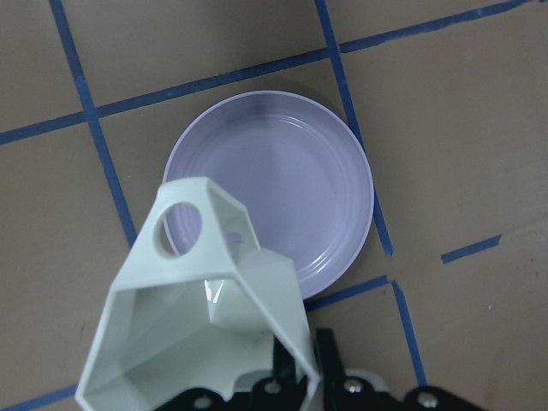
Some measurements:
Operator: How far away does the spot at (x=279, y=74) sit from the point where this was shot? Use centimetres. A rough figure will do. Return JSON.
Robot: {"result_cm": 39}
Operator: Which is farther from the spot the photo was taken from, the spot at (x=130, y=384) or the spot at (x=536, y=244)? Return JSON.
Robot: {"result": "spot at (x=536, y=244)"}
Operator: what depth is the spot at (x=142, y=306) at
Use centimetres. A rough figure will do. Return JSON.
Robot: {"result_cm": 17}
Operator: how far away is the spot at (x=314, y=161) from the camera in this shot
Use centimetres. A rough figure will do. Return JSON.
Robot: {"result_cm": 39}
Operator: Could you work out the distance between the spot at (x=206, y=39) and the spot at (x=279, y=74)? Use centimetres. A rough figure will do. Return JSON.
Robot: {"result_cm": 8}
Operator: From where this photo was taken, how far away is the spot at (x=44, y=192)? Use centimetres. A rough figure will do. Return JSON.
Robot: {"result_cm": 36}
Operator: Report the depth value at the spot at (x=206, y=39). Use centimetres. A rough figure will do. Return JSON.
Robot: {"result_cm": 37}
